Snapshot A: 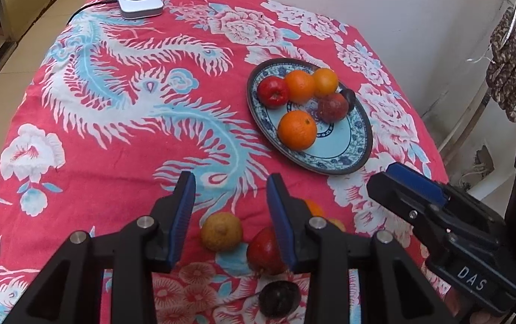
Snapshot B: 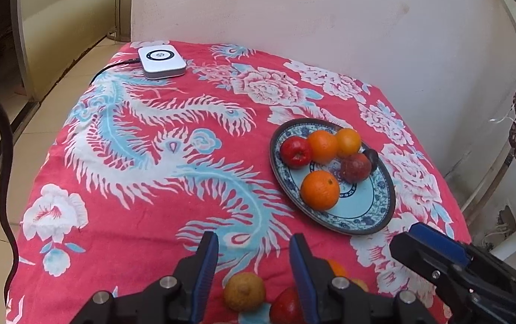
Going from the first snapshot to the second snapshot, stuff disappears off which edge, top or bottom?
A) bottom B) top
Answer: A
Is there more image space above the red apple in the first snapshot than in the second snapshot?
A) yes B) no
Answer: B
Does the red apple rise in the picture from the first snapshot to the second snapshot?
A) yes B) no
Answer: B
